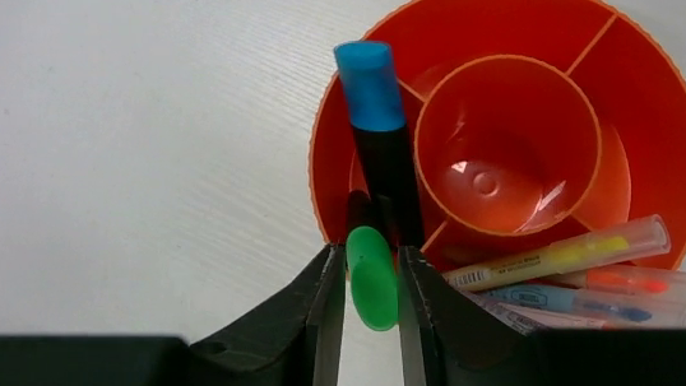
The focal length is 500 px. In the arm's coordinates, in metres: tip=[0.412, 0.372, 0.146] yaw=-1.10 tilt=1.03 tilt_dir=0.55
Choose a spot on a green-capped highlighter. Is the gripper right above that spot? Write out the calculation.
Green-capped highlighter: at (375, 284)
Where the gripper would land: (375, 258)
Gap right in the image ≈ 0.000 m
Gap up in the image ≈ -0.008 m
Image right, in the arm's axes = (cos(yaw), sin(yaw)) = (cos(-1.10), sin(-1.10)) = (0.454, -0.891)
Image up, in the arm's axes = (-sin(yaw), cos(yaw)) = (0.891, 0.454)
Move = gap right · image right + gap up · image up = 0.000 · (0.454, -0.891) + (-0.008) · (0.891, 0.454) = (-0.007, -0.004) m
New position = tip + move = (0.412, 0.372) + (-0.007, -0.004) = (0.405, 0.368) m
Length of the move = √((-0.007)² + (-0.004)²) = 0.008 m
Lined up (within 0.02 m)? 0.008 < 0.02, so yes
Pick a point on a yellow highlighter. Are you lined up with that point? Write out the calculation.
Yellow highlighter: at (642, 238)
Where the gripper would land: (375, 258)
Gap right in the image ≈ 0.092 m
Gap up in the image ≈ 0.007 m
Image right, in the arm's axes = (cos(yaw), sin(yaw)) = (cos(-1.10), sin(-1.10)) = (0.454, -0.891)
Image up, in the arm's axes = (-sin(yaw), cos(yaw)) = (0.891, 0.454)
Move = gap right · image right + gap up · image up = 0.092 · (0.454, -0.891) + 0.007 · (0.891, 0.454) = (0.048, -0.079) m
New position = tip + move = (0.412, 0.372) + (0.048, -0.079) = (0.460, 0.293) m
Length of the move = √(0.048² + (-0.079)²) = 0.092 m
Lined up (within 0.02 m)? 0.092 ≥ 0.02, so no
